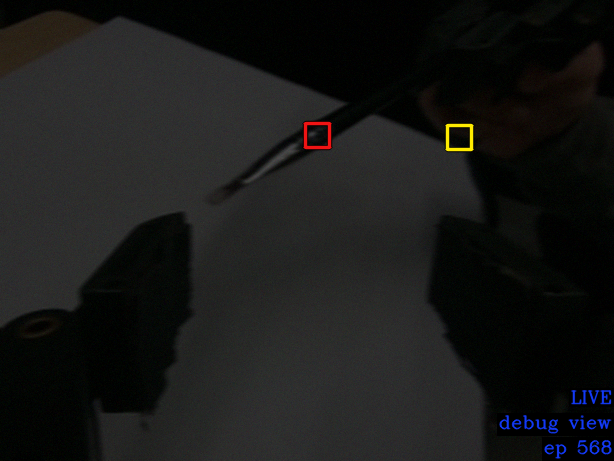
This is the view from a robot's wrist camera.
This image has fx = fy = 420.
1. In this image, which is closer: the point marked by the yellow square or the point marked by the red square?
The point marked by the red square
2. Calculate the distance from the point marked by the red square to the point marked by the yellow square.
18.6 cm
